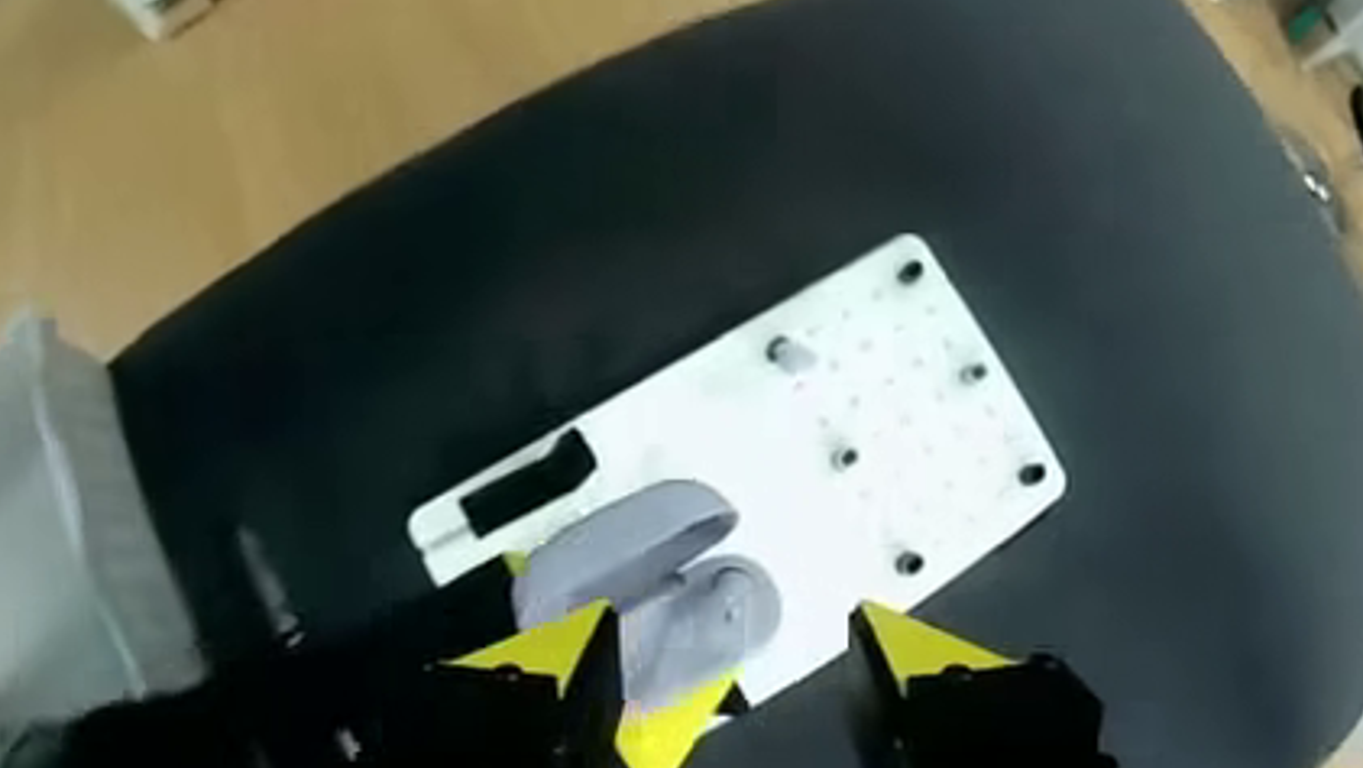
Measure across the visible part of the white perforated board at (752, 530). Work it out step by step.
True size ≈ 16.0 cm
Opposite edges: (661, 369), (825, 660)
Size in pixels = √((825 - 661)² + (660 - 369)²) = 334 px
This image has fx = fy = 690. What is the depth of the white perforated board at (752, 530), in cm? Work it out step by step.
Distance = focal length × true size / size in pixels = 690 × 16.0 / 334 = 33.1 cm
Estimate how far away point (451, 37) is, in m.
1.193
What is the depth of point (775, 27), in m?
0.383
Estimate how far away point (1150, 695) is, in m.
0.320
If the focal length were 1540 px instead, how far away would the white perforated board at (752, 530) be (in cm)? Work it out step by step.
Distance = focal length × true size / size in pixels = 1540 × 16.0 / 334 = 73.8 cm
